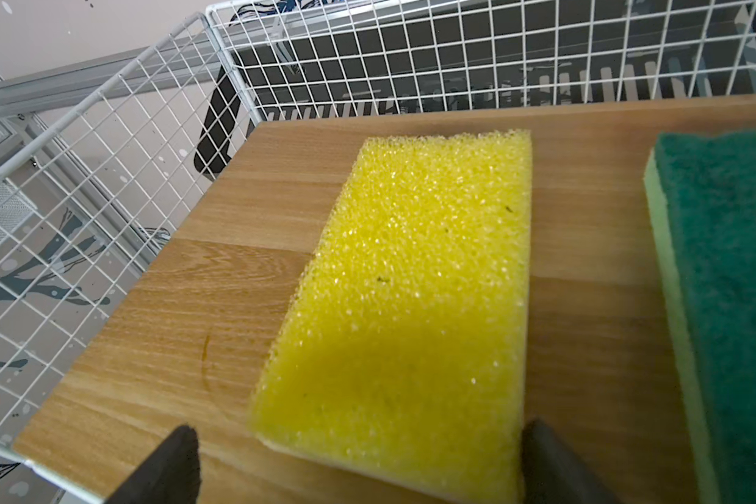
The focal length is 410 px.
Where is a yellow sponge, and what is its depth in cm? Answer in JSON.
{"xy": [388, 395], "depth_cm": 10.6}
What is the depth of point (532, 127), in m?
0.19
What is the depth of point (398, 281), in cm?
12.7
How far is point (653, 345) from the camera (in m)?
0.11
